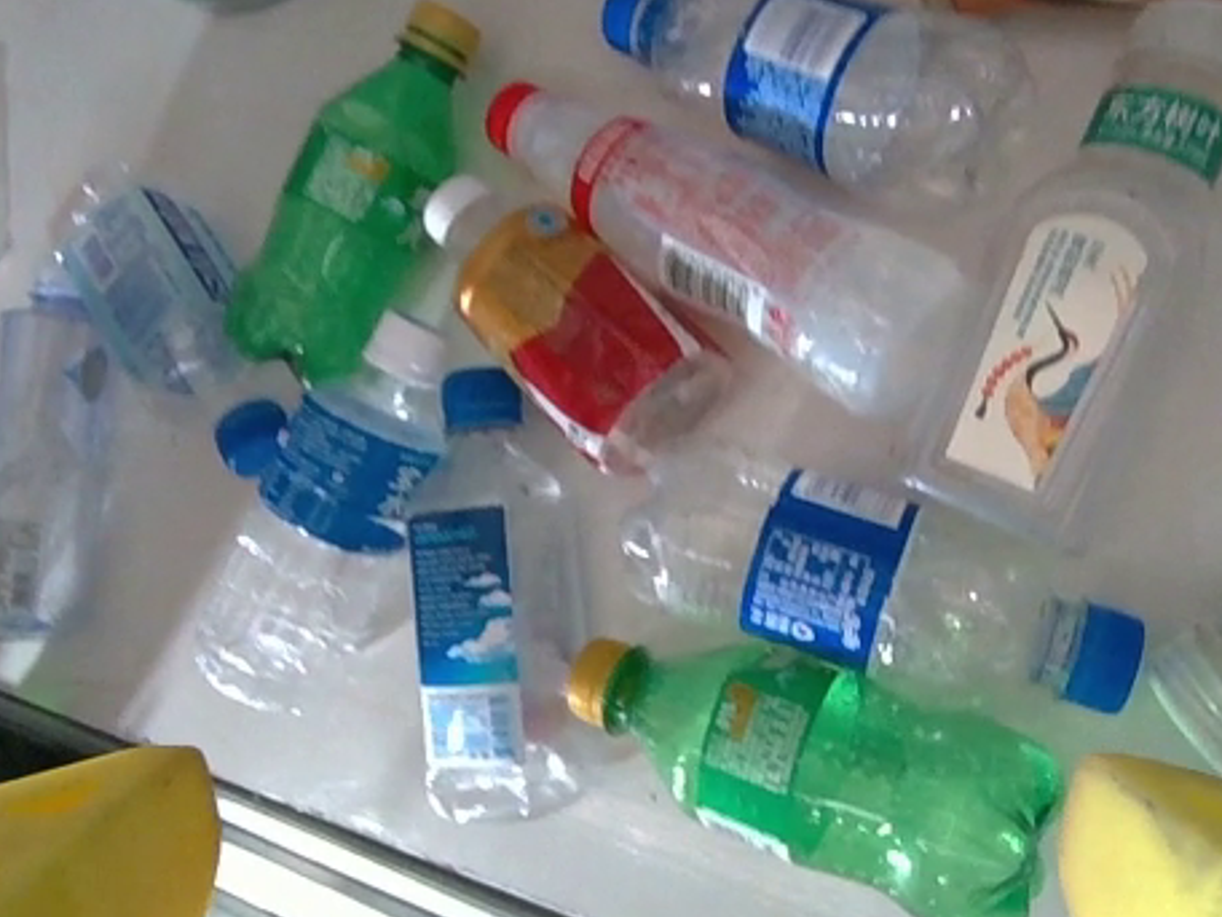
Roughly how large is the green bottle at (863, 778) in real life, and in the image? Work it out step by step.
True span ~ 15.7 cm
Edges: (583, 654), (1038, 857)
Span in the image = sqrt((1038 - 583)**2 + (857 - 654)**2) = 498 px
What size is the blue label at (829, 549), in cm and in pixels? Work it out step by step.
True span ~ 5.1 cm
Edges: (797, 647), (851, 487)
Span in the image = sqrt((851 - 797)**2 + (647 - 487)**2) = 169 px
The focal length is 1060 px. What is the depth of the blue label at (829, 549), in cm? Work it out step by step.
Distance = focal length * true span / span in the image = 1060 * 5.1 / 169 = 32.0 cm
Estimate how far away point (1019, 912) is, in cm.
29.2
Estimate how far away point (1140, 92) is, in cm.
30.0
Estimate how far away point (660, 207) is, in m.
0.35
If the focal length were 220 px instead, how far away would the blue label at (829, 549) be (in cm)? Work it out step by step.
Distance = focal length * true span / span in the image = 220 * 5.1 / 169 = 6.6 cm
